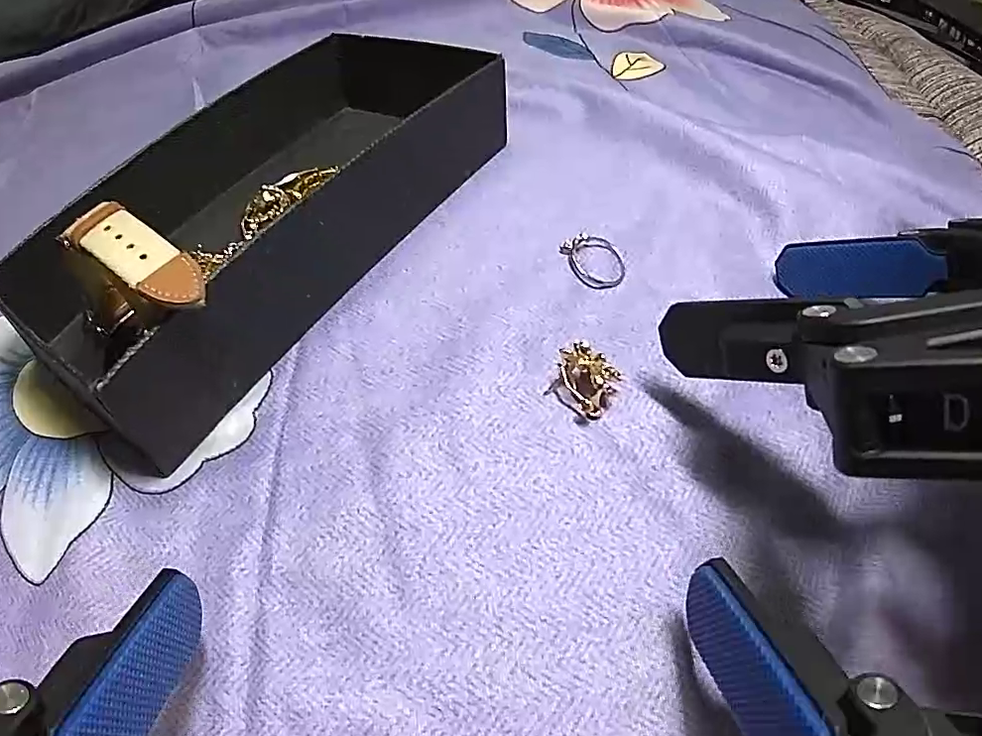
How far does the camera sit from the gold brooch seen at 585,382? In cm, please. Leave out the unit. 16.3
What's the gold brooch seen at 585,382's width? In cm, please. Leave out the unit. 1.8
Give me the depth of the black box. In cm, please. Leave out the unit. 27.5
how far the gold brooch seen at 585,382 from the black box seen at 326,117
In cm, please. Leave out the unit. 20.0
